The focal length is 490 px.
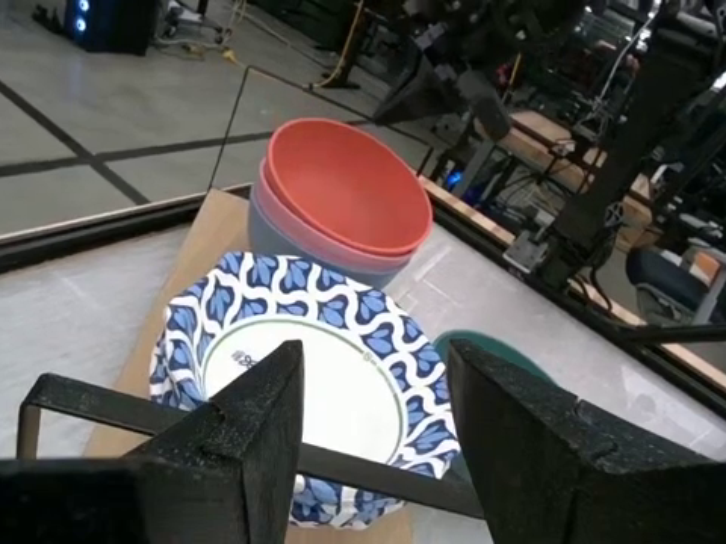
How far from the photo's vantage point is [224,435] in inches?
2.43

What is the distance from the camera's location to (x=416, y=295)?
58.1 cm

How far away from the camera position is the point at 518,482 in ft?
0.247

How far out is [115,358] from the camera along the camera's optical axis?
0.365 meters

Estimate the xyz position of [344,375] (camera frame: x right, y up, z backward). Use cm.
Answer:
(-1.4, -7.2, -33.9)

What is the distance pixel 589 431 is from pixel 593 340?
2.126 feet

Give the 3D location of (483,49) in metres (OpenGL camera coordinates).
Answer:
(0.097, 0.182, -0.407)

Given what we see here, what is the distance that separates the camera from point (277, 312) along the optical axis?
1.144 feet

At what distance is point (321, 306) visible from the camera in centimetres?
35.9

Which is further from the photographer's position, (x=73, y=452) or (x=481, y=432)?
(x=73, y=452)

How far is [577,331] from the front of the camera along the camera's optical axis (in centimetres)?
65.3

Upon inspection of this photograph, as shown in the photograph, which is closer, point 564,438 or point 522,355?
point 564,438

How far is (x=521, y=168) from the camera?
1.642 m

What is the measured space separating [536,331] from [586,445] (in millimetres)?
591

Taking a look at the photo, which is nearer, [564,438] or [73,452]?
[564,438]

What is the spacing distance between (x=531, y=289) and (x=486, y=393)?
0.662m

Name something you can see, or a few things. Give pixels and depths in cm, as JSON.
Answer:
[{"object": "patterned bowl", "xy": [350, 390], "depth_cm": 33.0}]

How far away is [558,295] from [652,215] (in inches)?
31.66
